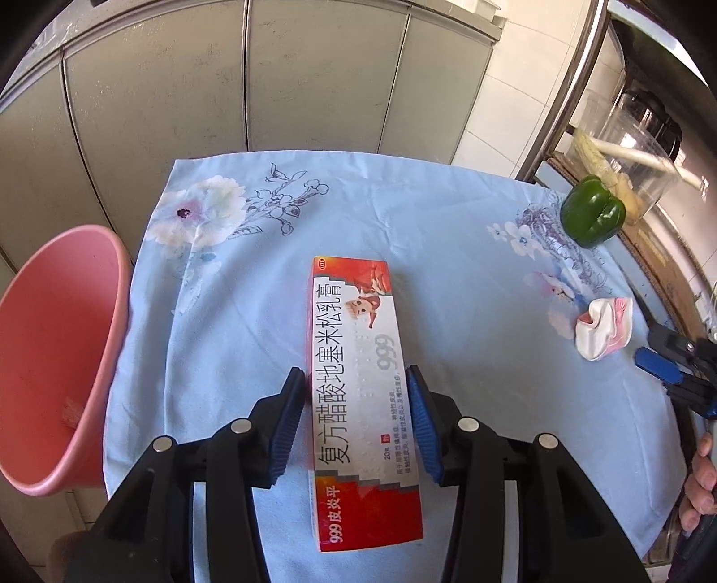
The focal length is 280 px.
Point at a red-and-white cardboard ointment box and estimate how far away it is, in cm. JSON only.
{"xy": [367, 498], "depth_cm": 8.6}
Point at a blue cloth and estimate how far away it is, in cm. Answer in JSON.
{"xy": [491, 284], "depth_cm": 19.0}
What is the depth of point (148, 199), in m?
0.498
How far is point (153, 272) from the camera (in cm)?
13.6
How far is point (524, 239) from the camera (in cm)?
23.3
